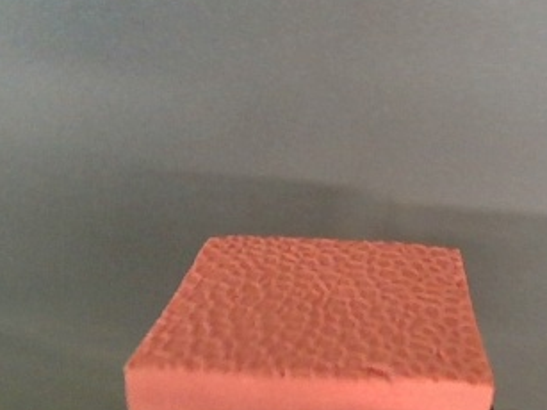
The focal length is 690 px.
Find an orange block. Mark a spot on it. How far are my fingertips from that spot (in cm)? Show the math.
Where the fingertips would meet: pixel (326, 373), depth ≈ 16.4 cm
Orange block: pixel (309, 385), depth ≈ 11.2 cm
Ahead = object depth - fingertip depth = 11.2 - 16.4 = -5.2 cm
Right of the fingertips ≈ 0.1 cm
Down from the fingertips ≈ -1.7 cm
Total distance = √(ahead² + right² + down²) = √((-5.2)² + 0.1² + (-1.7)²) = 5.5 cm
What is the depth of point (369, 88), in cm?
21.1
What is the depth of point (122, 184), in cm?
23.3
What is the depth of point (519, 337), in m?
0.219
